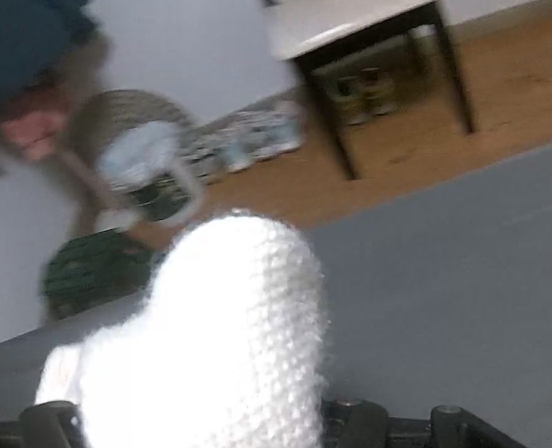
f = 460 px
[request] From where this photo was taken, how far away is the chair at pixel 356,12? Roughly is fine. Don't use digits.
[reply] nine hundred two millimetres
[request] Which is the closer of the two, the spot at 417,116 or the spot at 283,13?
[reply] the spot at 283,13
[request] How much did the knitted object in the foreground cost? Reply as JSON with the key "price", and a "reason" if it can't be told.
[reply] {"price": null, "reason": "The price can't be told from the photo."}
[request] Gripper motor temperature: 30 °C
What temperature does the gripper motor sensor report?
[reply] The gripper motor sensor reports 30 °C.
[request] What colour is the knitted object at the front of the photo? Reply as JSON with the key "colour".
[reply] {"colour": "white"}
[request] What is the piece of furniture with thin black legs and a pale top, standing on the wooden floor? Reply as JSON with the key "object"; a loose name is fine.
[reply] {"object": "chair or stool"}
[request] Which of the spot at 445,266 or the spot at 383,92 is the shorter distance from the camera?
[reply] the spot at 445,266
